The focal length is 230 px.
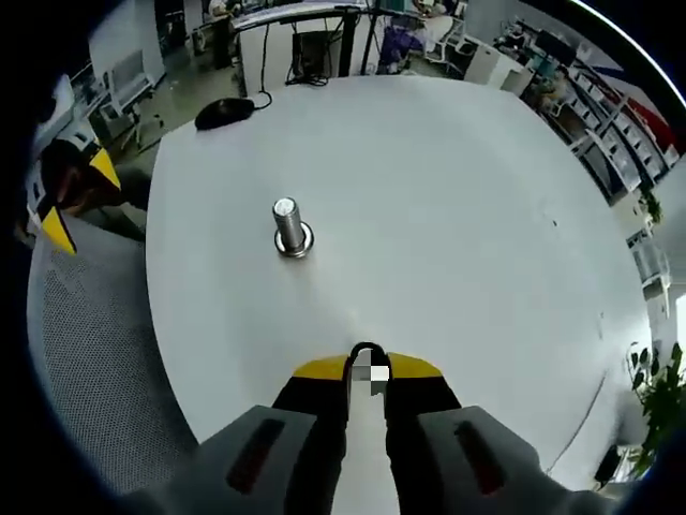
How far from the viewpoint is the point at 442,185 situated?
0.274m

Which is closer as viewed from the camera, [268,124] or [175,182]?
[175,182]

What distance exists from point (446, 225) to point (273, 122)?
0.295 metres

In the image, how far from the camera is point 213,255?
7.84 inches

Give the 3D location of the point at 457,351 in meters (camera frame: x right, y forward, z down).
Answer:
(0.096, 0.192, 0.093)

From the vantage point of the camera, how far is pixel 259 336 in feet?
0.581

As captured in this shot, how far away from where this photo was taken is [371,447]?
0.484 feet

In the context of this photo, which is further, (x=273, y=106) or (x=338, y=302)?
(x=273, y=106)

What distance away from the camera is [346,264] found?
214mm

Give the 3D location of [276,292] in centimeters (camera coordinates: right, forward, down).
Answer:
(-7.5, 19.5, 3.3)

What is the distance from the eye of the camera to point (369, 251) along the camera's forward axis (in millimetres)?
222

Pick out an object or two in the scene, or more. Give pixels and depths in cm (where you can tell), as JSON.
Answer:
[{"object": "washer", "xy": [367, 353]}, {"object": "stud", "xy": [286, 224], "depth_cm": 16.2}]

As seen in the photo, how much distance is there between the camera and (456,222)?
0.827 ft

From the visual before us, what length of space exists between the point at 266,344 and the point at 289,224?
10.6 centimetres

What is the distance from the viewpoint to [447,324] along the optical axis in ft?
0.663

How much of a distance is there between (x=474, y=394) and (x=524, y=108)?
942mm

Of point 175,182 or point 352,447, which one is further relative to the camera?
point 175,182

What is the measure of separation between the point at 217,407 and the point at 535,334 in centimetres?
36.0
